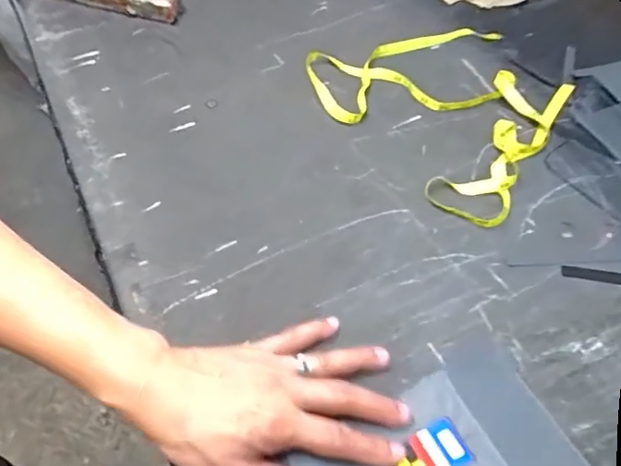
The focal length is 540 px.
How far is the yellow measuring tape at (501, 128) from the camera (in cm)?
59.1
